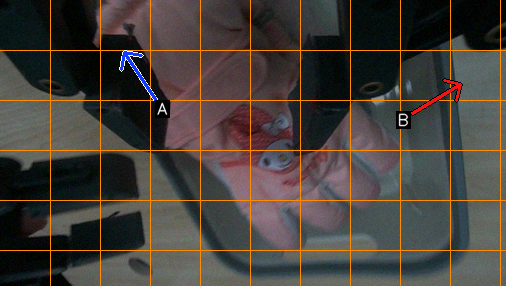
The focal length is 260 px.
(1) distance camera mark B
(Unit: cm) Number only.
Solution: 20.2
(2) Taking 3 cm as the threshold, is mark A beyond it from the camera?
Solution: Yes
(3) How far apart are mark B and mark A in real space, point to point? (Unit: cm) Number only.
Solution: 23.9
